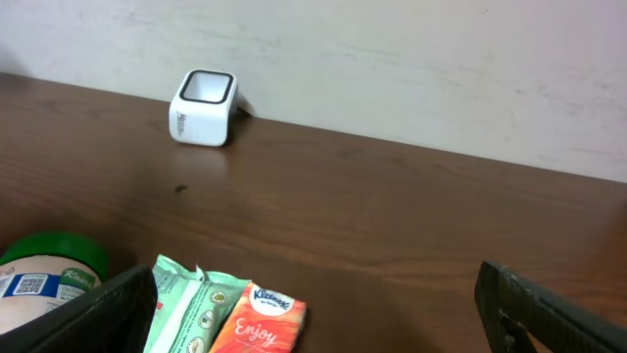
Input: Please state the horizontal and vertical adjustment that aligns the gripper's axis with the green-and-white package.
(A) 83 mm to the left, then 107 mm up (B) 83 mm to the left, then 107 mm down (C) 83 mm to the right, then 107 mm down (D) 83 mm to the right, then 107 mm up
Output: B
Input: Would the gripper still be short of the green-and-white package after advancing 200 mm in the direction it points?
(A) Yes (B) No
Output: B
